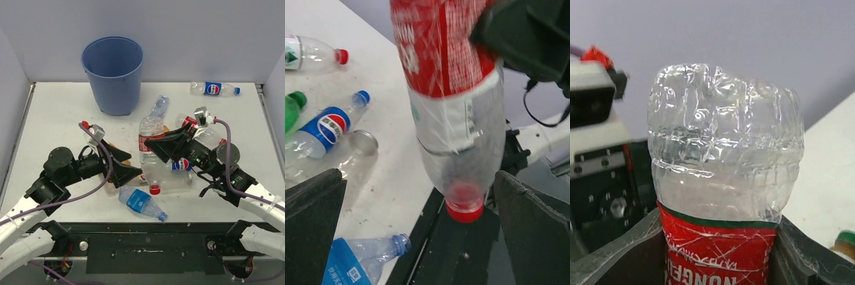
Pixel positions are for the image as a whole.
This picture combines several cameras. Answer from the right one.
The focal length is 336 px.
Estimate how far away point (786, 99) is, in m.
0.102
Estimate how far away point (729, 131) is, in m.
0.096
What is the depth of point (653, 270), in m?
0.106
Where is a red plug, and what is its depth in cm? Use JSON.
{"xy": [598, 55], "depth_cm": 23.3}
